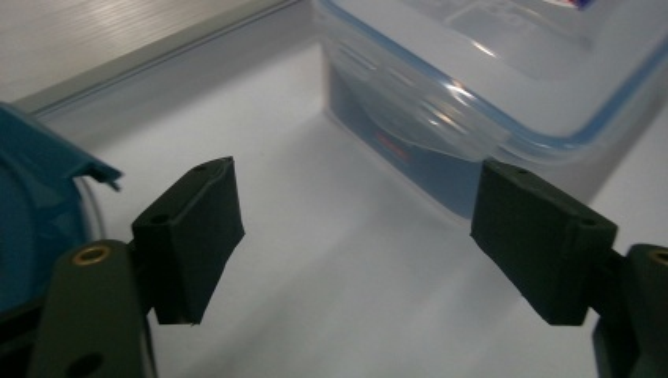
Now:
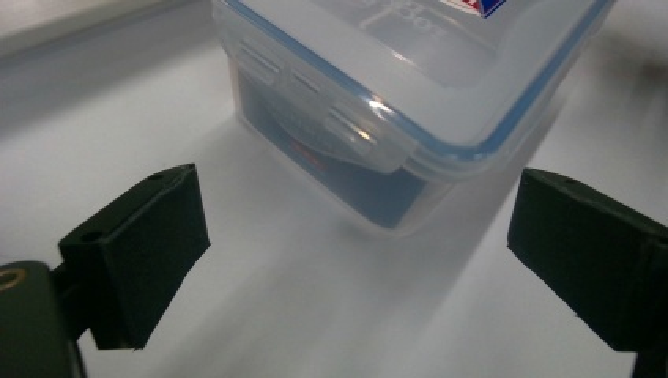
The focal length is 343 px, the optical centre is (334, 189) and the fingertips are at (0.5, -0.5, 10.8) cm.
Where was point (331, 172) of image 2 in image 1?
[415, 163]
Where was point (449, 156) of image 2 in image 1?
[540, 145]
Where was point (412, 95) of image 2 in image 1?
[503, 88]
